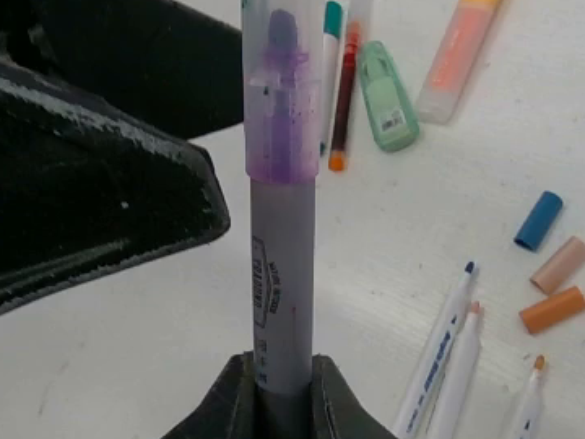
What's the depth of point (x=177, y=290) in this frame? Roughly 438 mm from the viewpoint.
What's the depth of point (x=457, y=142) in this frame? Roughly 380 mm from the viewpoint.
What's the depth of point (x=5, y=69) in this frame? Roughly 83 mm from the viewpoint.
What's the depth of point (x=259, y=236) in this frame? Roughly 105 mm from the viewpoint.
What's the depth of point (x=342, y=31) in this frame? Roughly 464 mm from the viewpoint.
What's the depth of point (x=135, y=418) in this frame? Roughly 410 mm from the viewpoint.
